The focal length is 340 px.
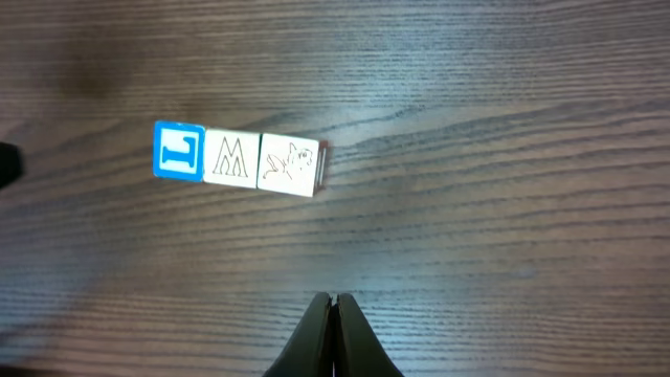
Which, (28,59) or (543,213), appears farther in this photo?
(28,59)

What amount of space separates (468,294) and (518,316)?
0.105 feet

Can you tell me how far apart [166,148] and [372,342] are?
16.3 centimetres

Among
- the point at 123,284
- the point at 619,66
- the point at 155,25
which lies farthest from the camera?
the point at 123,284

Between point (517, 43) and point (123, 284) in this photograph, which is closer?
point (517, 43)

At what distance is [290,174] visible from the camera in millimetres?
178

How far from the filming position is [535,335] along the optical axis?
201 millimetres

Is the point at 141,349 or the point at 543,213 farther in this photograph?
the point at 141,349

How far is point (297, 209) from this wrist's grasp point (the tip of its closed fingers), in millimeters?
120

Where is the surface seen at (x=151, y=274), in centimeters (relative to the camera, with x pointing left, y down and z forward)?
(12.4, 6.0, 23.2)

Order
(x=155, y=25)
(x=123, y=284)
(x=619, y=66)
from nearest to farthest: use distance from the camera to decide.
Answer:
(x=619, y=66) → (x=155, y=25) → (x=123, y=284)

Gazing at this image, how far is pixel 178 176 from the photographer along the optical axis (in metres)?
0.186

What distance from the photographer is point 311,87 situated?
7.88 inches

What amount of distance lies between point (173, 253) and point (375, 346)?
0.200m

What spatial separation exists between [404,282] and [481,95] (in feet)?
0.385

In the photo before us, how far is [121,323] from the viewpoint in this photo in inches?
9.46

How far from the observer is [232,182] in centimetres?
18.3

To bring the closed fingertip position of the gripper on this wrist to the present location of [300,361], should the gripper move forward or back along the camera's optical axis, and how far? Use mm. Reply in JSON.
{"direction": "back", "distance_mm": 36}

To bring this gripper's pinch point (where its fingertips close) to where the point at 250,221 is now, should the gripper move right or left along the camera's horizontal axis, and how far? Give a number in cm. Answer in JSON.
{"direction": "left", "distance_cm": 5.2}

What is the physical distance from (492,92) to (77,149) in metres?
0.264

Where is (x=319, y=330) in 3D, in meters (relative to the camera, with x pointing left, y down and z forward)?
(0.003, 0.030, 0.070)

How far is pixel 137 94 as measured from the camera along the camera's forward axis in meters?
0.216

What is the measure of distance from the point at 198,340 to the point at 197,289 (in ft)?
0.123

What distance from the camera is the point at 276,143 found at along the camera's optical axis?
6.96 inches

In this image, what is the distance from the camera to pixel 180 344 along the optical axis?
23.6 centimetres

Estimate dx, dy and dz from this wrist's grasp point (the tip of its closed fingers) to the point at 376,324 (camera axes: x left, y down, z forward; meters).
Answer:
(-0.028, 0.052, 0.119)

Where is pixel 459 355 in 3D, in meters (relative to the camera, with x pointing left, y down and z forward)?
(-0.079, 0.104, 0.209)
